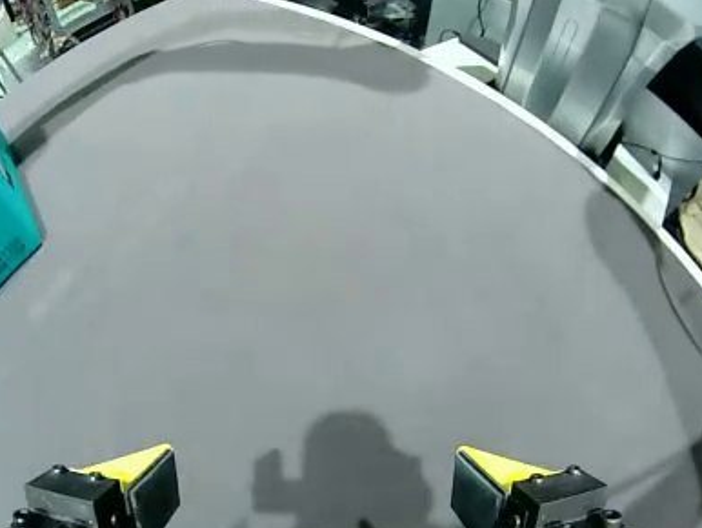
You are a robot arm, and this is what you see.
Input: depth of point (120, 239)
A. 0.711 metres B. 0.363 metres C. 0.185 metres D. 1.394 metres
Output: B. 0.363 metres
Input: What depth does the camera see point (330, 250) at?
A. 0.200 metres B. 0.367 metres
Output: B. 0.367 metres
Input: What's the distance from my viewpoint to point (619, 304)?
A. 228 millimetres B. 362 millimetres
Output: B. 362 millimetres
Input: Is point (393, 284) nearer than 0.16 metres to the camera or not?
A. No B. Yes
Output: A. No
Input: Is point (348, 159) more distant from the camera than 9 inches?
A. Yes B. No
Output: A. Yes
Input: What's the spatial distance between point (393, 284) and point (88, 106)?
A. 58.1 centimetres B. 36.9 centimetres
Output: A. 58.1 centimetres
